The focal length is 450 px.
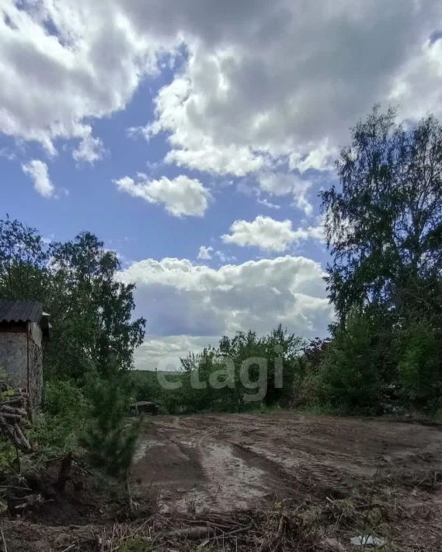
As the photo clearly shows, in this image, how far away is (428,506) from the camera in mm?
5191

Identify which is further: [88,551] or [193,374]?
[193,374]

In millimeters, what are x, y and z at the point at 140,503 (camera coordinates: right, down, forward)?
(-866, 2434, 4797)

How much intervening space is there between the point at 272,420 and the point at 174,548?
884 centimetres

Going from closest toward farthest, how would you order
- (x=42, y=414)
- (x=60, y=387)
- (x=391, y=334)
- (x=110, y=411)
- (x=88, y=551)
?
(x=88, y=551), (x=110, y=411), (x=42, y=414), (x=60, y=387), (x=391, y=334)

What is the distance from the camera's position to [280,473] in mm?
6312

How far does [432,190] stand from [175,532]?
19.4 m

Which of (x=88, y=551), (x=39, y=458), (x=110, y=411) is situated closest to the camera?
(x=88, y=551)

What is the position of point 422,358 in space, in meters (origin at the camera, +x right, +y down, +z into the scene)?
(5.98, 2.45, 13.26)

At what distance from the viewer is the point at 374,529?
4383 millimetres

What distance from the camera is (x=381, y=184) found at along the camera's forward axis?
65.9ft

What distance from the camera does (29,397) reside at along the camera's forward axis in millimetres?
7906

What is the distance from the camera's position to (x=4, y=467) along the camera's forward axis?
507 centimetres

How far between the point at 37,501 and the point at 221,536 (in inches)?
79.1

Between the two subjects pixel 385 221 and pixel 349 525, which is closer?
pixel 349 525

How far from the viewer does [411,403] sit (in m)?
14.1

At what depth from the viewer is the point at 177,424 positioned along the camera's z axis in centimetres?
1245

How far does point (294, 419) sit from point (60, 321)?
41.3ft

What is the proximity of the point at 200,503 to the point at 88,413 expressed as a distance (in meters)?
1.59

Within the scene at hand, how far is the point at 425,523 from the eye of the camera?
469 cm

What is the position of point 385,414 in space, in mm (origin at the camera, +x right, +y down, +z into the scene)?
(5216, 4392, 14180)

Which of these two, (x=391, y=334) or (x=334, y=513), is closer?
(x=334, y=513)

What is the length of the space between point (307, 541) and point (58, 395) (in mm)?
7843
